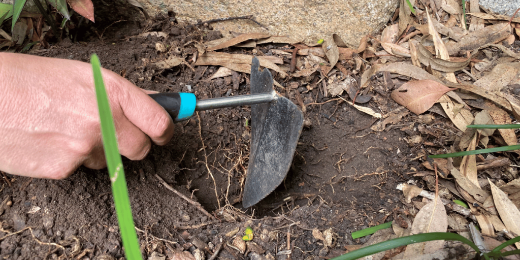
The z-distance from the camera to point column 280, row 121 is 12.3 in.
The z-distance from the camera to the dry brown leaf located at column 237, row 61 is 15.1 in.
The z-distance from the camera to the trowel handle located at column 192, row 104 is 10.7 in.
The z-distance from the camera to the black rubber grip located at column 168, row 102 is 10.4 in.
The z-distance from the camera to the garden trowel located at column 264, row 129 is 13.1 in.
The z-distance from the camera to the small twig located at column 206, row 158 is 14.1 in.
